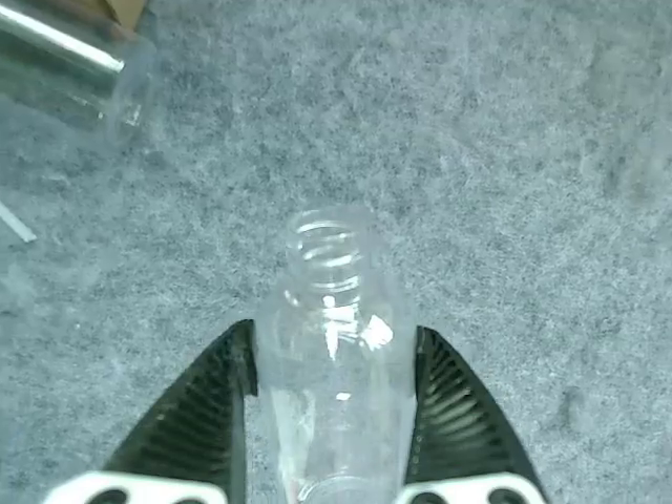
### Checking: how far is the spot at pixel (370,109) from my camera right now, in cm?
Around 19.7 cm.

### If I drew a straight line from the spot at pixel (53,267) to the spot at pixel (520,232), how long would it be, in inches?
I'd say 7.7 in.

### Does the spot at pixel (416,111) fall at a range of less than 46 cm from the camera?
yes

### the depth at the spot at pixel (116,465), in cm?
7.7 cm, roughly.

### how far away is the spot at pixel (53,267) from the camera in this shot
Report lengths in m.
Maybe 0.177 m.

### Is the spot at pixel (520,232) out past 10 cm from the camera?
yes

